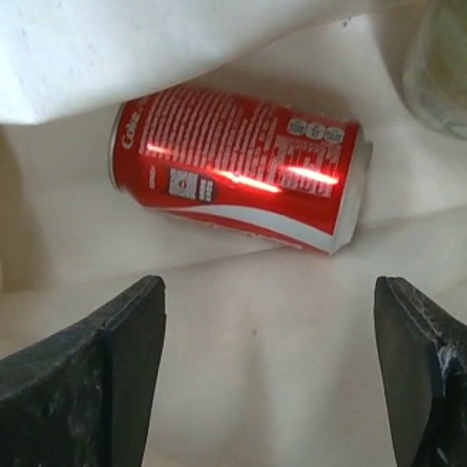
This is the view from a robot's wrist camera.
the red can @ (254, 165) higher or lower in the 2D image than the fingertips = higher
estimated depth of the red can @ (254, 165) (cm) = 24.8
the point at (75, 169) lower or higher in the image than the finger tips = higher
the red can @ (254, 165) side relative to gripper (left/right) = left
